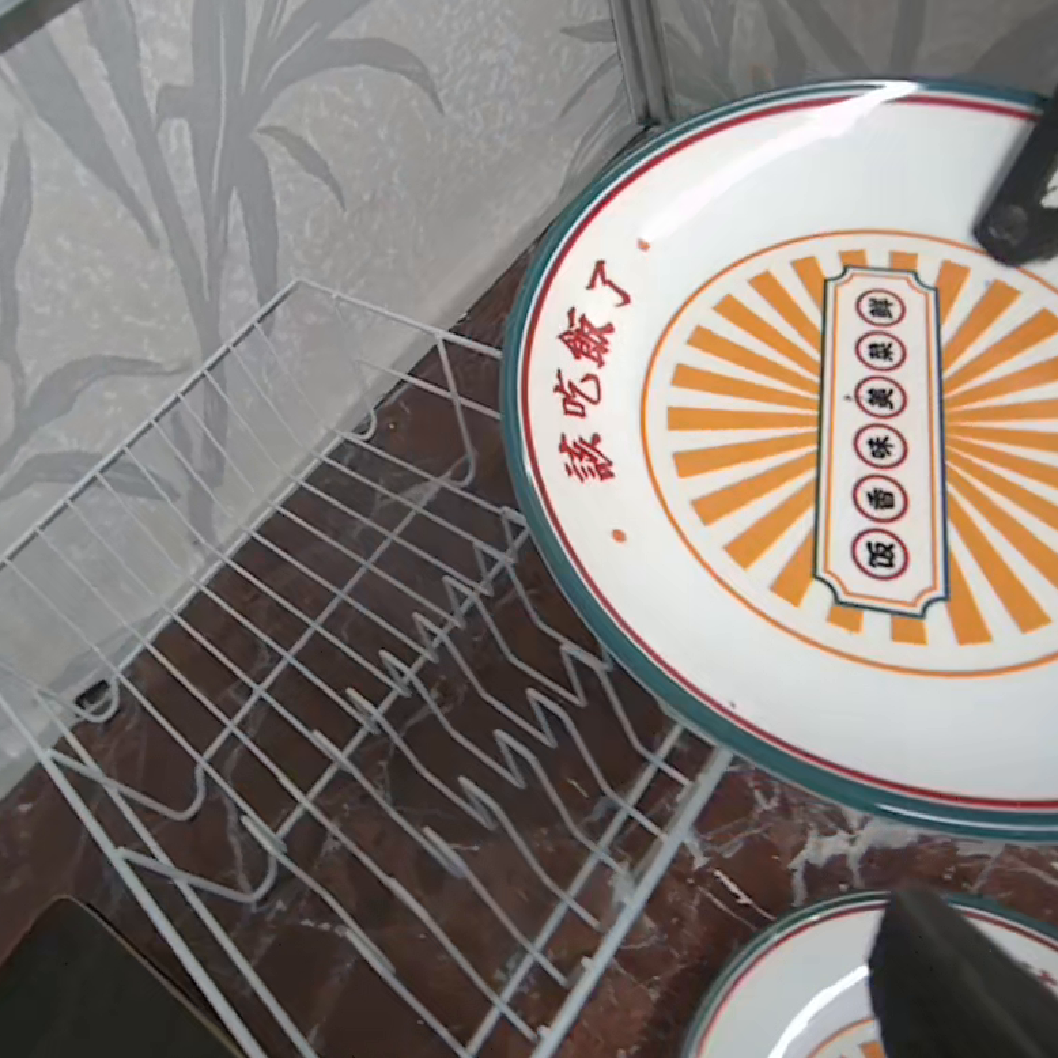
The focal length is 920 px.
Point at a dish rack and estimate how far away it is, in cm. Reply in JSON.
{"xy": [388, 798], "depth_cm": 51.9}
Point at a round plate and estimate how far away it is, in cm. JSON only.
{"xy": [994, 537], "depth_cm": 21.8}
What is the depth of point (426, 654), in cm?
56.7
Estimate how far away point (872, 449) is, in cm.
23.6
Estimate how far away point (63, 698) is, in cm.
67.7
